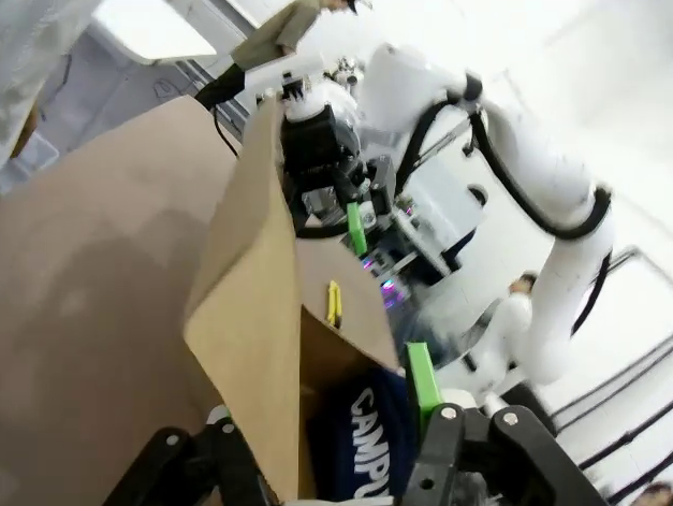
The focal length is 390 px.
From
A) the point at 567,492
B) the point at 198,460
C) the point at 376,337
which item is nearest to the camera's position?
the point at 567,492

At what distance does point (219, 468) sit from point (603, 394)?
2.661 metres

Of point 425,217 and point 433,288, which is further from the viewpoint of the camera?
point 433,288

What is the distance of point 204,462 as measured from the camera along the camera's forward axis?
9.4 centimetres

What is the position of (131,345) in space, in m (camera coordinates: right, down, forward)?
(-0.160, 0.071, 0.268)

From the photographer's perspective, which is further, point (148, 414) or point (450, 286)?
point (450, 286)

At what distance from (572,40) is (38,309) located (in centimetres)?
464.7

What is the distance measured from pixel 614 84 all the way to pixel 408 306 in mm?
3581

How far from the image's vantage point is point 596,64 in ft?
10.752

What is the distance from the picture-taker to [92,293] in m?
0.264

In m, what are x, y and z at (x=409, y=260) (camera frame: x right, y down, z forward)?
(0.483, 0.049, 2.540)

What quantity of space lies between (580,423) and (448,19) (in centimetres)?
358.4

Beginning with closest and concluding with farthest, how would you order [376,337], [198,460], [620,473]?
[198,460] < [376,337] < [620,473]

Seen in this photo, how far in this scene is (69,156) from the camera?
0.317 meters

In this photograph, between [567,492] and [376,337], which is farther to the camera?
[376,337]

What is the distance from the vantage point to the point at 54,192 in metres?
0.279

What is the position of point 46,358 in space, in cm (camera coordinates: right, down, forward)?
(-19.1, 6.8, 19.8)

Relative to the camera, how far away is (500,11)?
10.147ft

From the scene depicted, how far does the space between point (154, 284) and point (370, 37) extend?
3.661m

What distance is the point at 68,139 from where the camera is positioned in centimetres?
104.8

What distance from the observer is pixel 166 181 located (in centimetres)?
44.8

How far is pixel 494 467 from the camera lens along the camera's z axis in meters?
0.091

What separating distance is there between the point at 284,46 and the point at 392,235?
139.5 centimetres
